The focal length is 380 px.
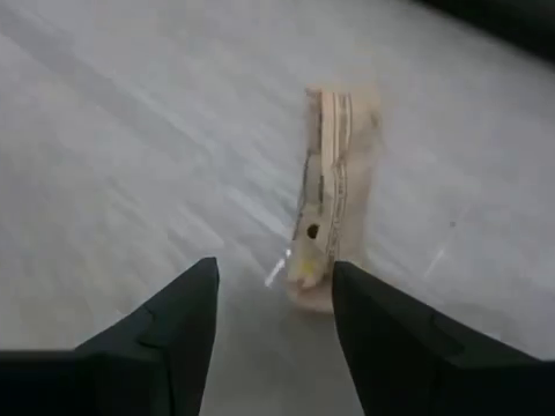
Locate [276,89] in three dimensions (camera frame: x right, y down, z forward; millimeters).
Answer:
(-1, -48, 154)

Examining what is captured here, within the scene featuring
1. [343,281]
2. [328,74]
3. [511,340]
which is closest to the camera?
[343,281]

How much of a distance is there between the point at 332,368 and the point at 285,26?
135 mm

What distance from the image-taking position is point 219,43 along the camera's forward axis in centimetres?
16.1

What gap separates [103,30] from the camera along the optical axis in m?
0.169

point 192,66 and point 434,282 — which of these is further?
point 192,66

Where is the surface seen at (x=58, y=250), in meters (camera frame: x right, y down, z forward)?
(-0.093, 0.018, 0.151)

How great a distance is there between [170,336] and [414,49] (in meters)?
0.141

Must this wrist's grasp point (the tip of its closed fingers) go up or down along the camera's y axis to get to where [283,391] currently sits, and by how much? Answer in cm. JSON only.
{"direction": "down", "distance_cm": 4.5}

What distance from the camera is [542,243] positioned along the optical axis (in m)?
0.133

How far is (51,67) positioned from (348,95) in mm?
139

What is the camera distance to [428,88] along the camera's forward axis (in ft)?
0.482

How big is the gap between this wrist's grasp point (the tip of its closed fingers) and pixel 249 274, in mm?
33

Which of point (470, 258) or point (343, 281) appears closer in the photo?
point (343, 281)

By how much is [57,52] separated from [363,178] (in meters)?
0.154

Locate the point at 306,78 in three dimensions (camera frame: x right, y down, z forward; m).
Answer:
(0.012, -0.052, 0.153)

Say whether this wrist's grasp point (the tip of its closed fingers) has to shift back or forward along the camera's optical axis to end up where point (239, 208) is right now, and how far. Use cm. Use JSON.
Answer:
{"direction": "forward", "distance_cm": 3.6}

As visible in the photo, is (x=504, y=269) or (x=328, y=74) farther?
(x=328, y=74)

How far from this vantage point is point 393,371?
7.5cm

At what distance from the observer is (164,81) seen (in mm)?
160

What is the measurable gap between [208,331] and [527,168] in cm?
12.2

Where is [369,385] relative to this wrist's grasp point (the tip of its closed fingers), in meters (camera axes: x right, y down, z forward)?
(0.020, 0.021, -0.024)

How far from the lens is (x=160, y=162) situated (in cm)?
15.3

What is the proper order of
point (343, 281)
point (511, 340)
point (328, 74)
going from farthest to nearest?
point (328, 74), point (511, 340), point (343, 281)

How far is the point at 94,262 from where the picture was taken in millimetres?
148

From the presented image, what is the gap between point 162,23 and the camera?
0.545ft

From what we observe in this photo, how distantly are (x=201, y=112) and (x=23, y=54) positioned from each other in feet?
0.330
